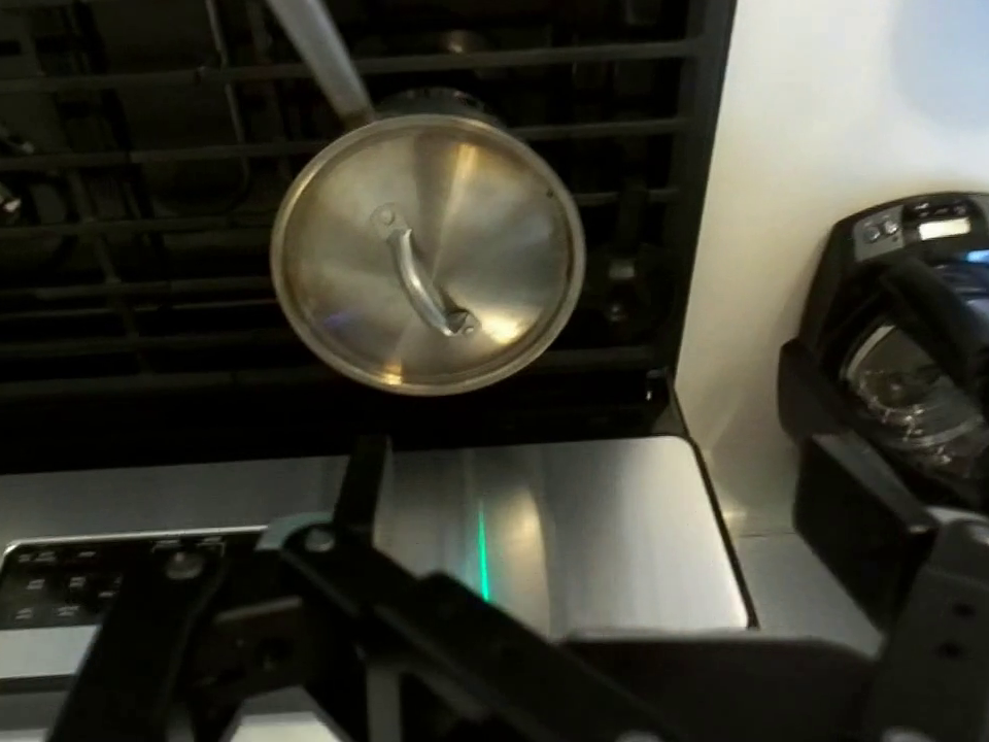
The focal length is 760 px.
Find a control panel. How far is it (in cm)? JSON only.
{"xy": [63, 581], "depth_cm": 51.7}
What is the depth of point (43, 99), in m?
0.509
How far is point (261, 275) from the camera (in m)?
0.585
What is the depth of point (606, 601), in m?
0.493
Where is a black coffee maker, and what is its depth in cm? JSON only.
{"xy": [933, 351], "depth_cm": 52.3}
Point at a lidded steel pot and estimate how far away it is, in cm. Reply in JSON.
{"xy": [490, 237], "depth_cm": 46.1}
